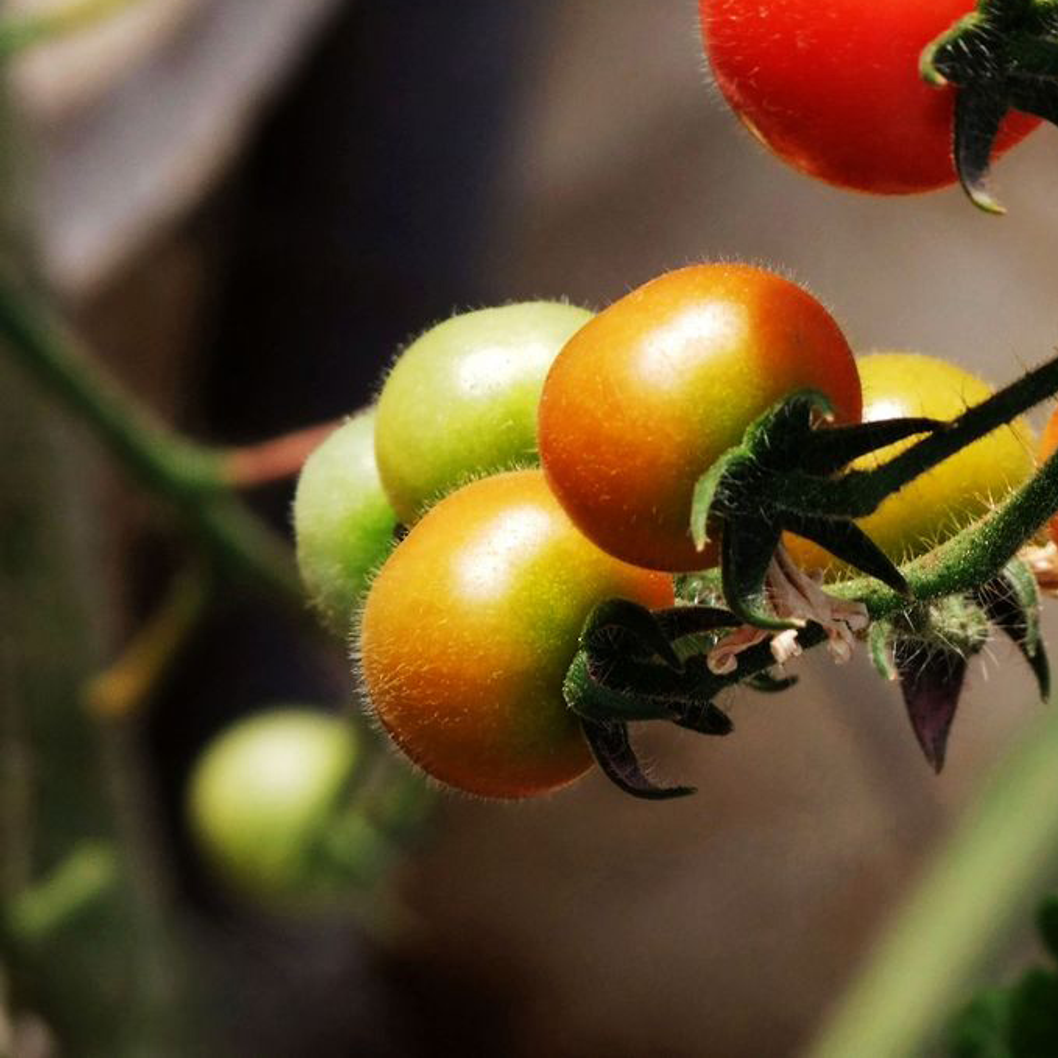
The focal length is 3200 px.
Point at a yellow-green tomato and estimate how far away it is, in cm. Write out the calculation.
Position in the image: (488, 636)
Endpoints: (457, 786), (527, 469)
Span in pixels = √((527 − 457)² + (786 − 469)²) = 325 px
Physical span ≈ 2.5 cm
Depth = focal length × physical span ÷ span in pixels = 3200 × 2.5 ÷ 325 = 24.6 cm
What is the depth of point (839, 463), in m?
0.22
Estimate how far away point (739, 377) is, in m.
0.23
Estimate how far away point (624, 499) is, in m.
0.23
